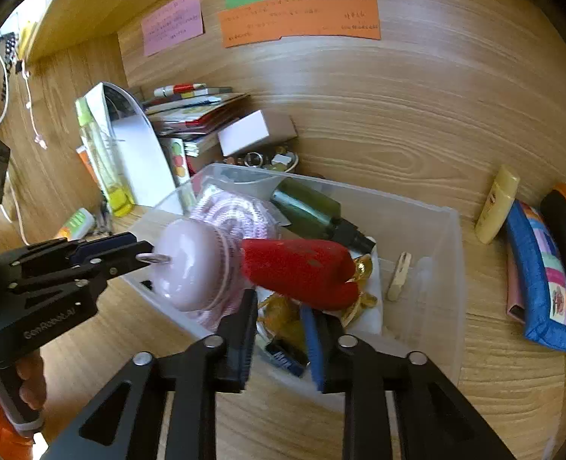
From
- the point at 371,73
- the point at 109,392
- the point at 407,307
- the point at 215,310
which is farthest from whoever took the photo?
the point at 371,73

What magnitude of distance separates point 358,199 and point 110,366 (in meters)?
0.28

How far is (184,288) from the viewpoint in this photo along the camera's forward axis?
12.0cm

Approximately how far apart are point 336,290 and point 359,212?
0.11 metres

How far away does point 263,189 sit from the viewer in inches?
9.47

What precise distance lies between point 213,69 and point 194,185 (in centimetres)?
19.6

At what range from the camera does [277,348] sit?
116mm

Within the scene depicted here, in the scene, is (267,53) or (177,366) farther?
(267,53)

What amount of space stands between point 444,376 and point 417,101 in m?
0.27

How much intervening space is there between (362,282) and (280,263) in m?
0.06

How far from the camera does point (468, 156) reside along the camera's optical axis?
210 mm

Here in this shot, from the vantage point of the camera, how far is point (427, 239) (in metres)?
0.18

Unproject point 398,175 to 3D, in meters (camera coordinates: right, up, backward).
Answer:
(0.151, 0.073, -0.274)

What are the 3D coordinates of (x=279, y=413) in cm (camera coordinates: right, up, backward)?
(-0.2, -12.7, -12.6)

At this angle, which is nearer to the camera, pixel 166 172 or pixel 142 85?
pixel 166 172

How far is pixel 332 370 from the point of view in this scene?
6.7cm

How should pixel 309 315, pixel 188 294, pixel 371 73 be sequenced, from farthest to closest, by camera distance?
pixel 371 73
pixel 188 294
pixel 309 315

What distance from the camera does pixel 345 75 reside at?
0.736 feet

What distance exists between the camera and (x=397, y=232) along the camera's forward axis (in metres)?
0.19

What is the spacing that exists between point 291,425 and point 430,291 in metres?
0.15

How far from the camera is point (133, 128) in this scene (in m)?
0.24

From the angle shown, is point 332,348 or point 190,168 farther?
point 190,168

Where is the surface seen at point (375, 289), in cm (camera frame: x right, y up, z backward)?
(6.3, -4.0, -14.5)
